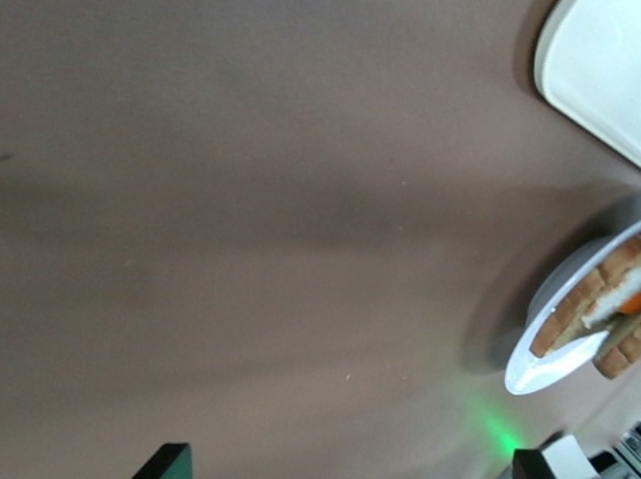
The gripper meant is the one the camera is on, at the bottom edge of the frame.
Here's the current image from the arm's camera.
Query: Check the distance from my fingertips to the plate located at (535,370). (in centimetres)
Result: 36.2
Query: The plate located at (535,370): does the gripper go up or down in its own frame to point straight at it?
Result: down
